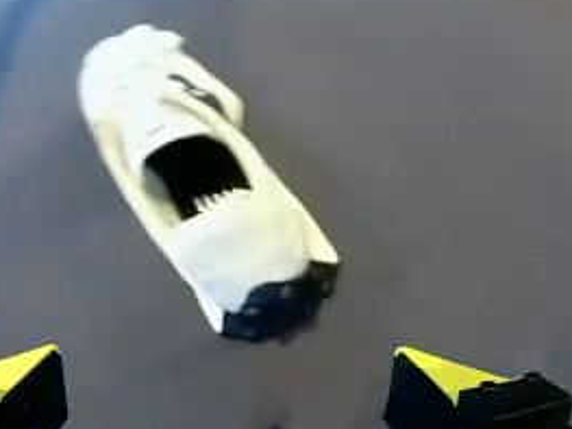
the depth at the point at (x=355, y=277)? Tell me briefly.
The distance between the lens and the point at (x=355, y=277) is 29.2 cm.
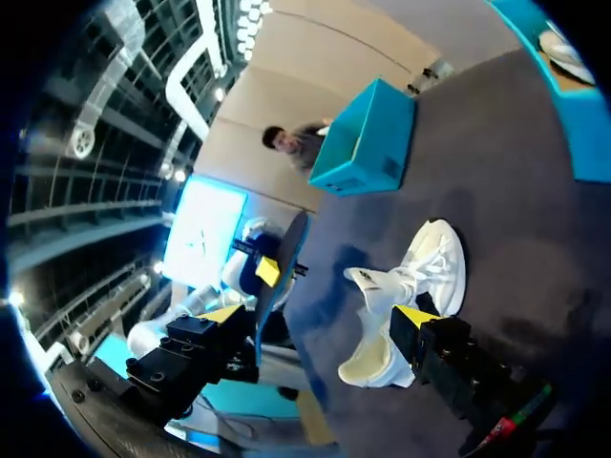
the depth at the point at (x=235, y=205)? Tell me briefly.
The distance between the lens and the point at (x=235, y=205) is 176.6 cm.
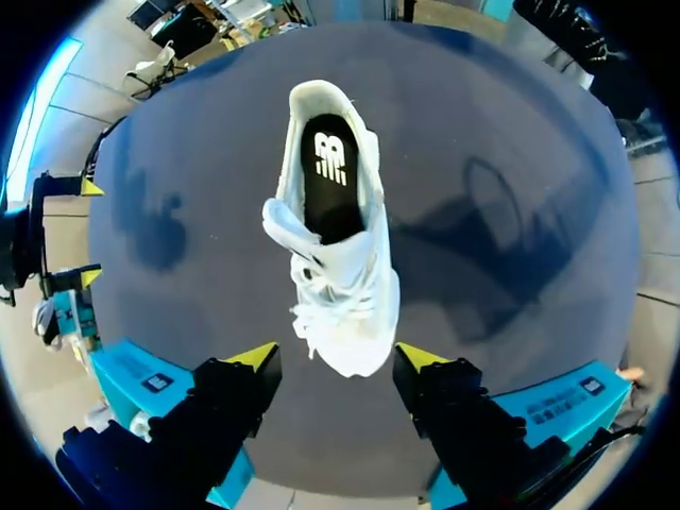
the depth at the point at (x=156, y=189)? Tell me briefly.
The distance between the lens and the point at (x=156, y=189) is 30.8 cm.
